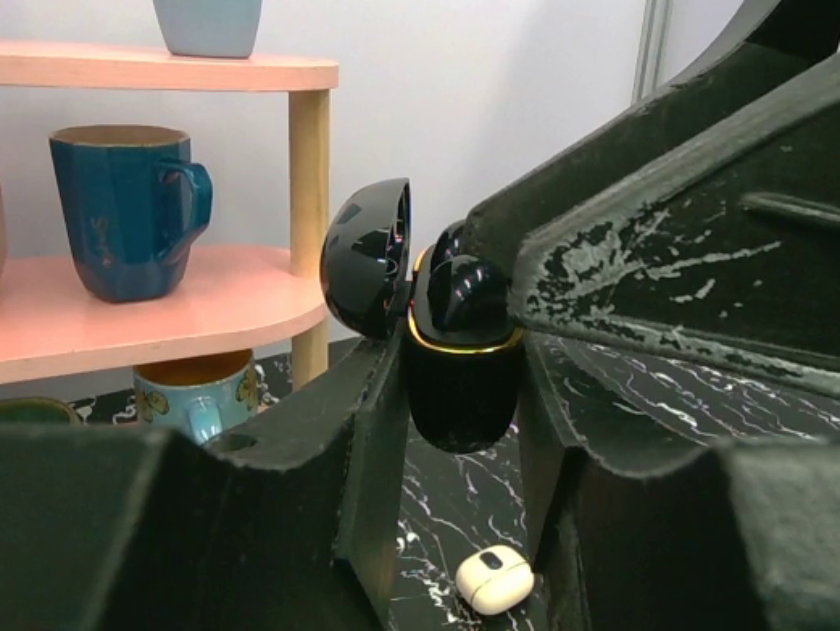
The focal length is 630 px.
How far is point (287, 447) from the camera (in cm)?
7.0
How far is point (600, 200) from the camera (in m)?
0.091
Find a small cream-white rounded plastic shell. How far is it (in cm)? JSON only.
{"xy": [490, 589], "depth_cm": 43.7}
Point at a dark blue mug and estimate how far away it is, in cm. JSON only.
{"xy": [136, 196], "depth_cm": 39.6}
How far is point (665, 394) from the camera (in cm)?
75.0
